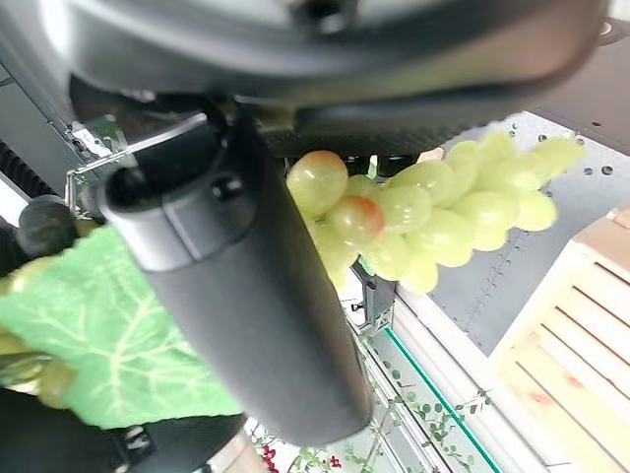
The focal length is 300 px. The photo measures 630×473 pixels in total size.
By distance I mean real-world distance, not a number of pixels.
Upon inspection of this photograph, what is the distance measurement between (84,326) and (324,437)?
82mm

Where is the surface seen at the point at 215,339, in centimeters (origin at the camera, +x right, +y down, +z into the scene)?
(-2.1, 2.0, 6.3)

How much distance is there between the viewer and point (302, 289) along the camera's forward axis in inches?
2.67

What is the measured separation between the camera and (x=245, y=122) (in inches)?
2.23

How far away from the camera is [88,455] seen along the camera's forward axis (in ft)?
0.36

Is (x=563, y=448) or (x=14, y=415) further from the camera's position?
(x=563, y=448)

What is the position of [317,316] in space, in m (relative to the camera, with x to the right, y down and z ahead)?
(0.001, 0.017, 0.073)

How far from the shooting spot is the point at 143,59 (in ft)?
0.14

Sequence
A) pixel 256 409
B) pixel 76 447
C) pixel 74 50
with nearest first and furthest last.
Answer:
pixel 74 50, pixel 256 409, pixel 76 447

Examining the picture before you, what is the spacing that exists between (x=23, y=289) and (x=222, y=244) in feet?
0.28

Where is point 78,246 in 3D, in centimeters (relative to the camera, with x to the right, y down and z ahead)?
(-7.4, 0.0, 9.4)

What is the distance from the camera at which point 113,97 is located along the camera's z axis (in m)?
0.05

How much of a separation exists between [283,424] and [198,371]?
0.137 feet

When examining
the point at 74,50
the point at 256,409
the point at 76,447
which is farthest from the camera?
the point at 76,447

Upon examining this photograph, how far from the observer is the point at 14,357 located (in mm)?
94

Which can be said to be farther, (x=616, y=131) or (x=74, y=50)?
(x=616, y=131)

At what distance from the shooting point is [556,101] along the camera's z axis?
17.37 inches

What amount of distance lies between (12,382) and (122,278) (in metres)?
0.05

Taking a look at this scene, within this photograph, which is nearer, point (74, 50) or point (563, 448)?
point (74, 50)

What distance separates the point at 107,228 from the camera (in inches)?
3.73

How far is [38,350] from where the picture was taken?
95mm

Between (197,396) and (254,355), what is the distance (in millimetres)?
59

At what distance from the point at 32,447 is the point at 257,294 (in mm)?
97
